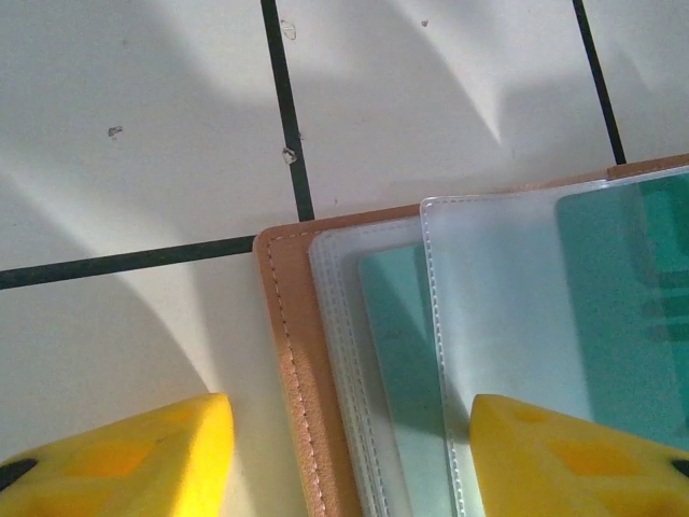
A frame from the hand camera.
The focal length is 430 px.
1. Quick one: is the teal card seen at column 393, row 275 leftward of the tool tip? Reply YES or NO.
NO
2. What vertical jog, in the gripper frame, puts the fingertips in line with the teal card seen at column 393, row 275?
up by 1.0 in
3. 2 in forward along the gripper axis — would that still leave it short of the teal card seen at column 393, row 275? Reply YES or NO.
NO
